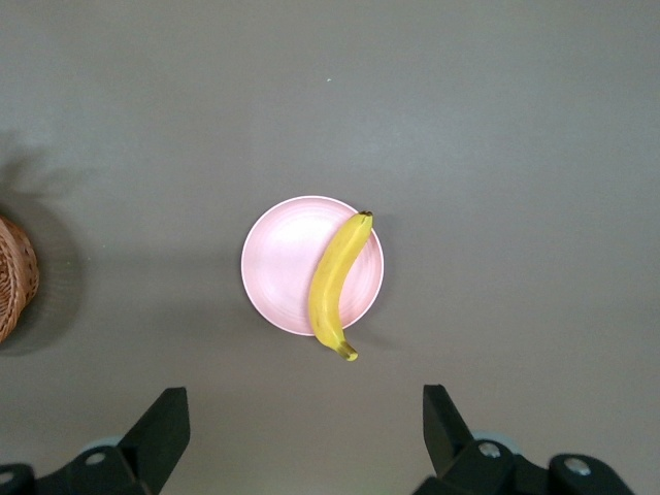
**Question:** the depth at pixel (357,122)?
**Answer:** 21.6 in from the camera.

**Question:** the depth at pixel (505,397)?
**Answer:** 23.8 in from the camera.

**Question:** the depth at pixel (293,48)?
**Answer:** 21.1 in from the camera.

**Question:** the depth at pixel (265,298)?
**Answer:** 22.4 in from the camera.

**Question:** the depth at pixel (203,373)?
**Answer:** 23.6 in from the camera.

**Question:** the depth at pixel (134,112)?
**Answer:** 21.6 in from the camera.

